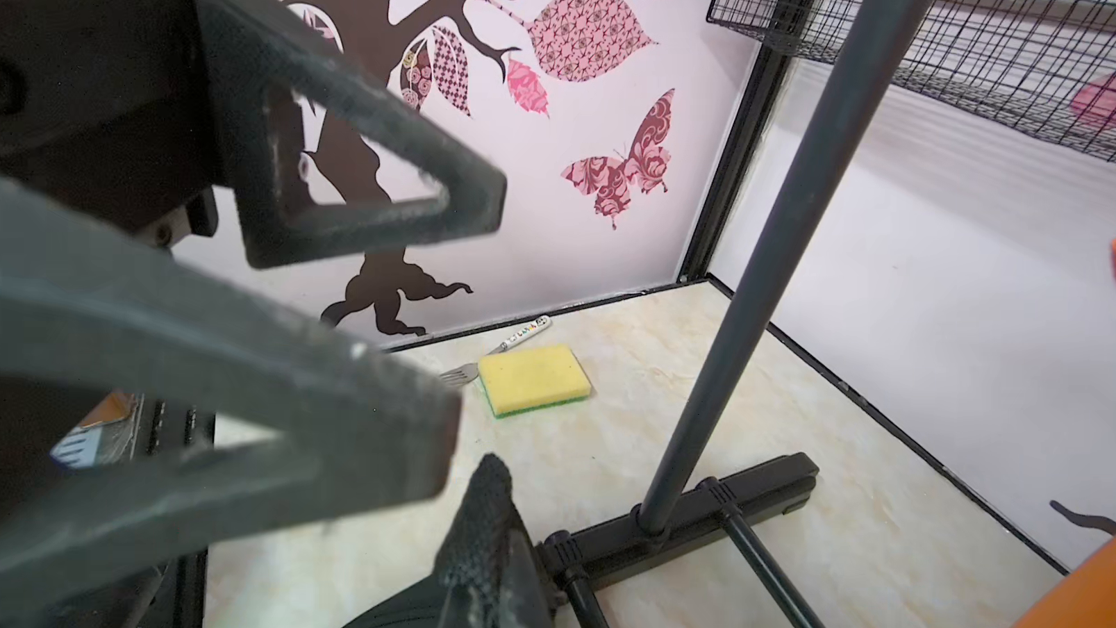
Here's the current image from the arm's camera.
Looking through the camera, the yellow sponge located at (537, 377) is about 53.9 cm away.
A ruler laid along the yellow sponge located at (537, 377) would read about 11.9 cm.
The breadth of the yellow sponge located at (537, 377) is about 7.0 cm.
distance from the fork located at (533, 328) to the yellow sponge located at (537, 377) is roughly 9.6 cm
